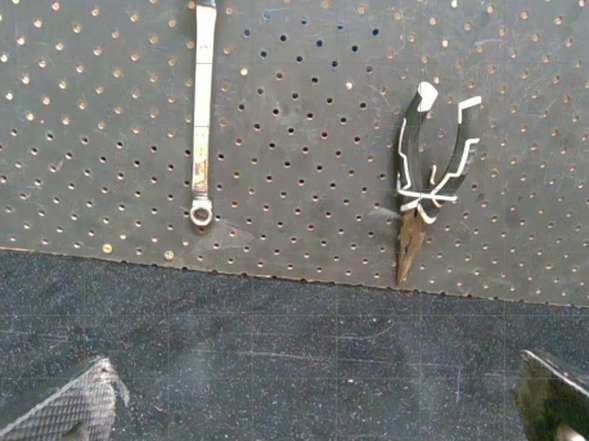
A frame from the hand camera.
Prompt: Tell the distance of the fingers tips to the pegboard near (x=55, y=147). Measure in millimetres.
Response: 314

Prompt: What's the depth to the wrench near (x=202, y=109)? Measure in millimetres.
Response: 314

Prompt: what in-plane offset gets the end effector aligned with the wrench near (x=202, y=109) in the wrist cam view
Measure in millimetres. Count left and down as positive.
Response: (93, -12)

